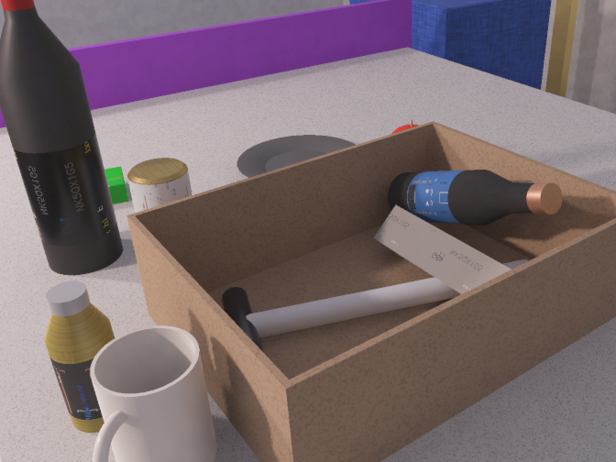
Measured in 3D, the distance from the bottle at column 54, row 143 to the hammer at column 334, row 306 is 342 mm.
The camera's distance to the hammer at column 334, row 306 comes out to 643 mm.
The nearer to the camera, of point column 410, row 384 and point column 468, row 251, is point column 410, row 384.
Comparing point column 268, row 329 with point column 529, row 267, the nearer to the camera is point column 529, row 267.
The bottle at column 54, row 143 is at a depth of 696 mm.
